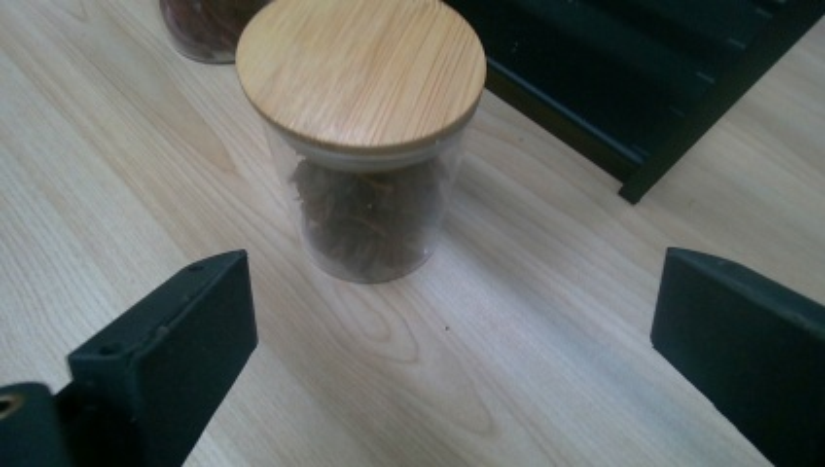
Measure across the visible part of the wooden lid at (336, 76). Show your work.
Actual size ≈ 6.3 cm
Endpoints: (240, 76), (483, 76)
Size in the image = 483 − 240 = 243 px
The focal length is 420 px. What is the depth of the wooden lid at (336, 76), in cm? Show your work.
Distance = focal length × actual size ÷ size in the image = 420 × 6.3 ÷ 243 = 10.9 cm
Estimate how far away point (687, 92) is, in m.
0.23
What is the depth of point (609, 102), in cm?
21.6
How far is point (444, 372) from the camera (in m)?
0.16
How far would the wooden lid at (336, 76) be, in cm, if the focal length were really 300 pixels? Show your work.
Distance = focal length × actual size ÷ size in the image = 300 × 6.3 ÷ 243 = 7.8 cm
